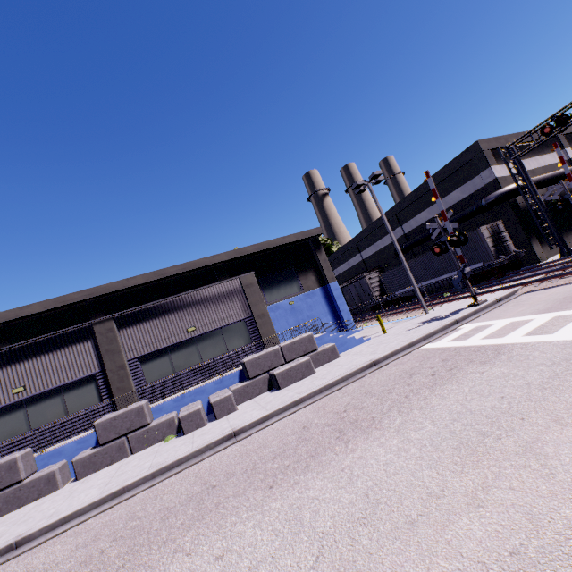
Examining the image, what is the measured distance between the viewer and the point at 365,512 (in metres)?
4.12

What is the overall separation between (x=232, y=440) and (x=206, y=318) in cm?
834

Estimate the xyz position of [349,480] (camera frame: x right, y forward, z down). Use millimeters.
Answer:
(1117, 5000, 3398)

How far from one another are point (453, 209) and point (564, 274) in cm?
1522

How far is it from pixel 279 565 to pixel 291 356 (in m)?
10.9

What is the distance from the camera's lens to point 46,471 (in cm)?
1091

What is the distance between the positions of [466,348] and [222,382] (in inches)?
425

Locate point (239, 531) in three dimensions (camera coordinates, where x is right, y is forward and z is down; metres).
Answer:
(-0.77, 4.79, 4.11)

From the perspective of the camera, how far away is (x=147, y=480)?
339 inches

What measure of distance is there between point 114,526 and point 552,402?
375 inches

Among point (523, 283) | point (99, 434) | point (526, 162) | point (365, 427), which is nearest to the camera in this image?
point (365, 427)

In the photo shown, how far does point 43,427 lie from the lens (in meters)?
12.1

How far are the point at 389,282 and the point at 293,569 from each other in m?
29.9

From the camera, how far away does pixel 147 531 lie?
5934 mm

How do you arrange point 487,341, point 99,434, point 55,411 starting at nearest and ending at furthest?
point 487,341 < point 99,434 < point 55,411

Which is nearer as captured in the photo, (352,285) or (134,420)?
(134,420)

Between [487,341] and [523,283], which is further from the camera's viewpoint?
[523,283]

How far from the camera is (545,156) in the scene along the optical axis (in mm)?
26047

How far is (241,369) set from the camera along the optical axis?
582 inches

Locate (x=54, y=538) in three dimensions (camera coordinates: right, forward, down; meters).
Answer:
(-5.94, 7.36, 6.50)

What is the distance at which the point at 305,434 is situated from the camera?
303 inches

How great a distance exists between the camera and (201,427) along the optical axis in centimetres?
1186

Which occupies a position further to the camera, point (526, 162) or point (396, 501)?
point (526, 162)
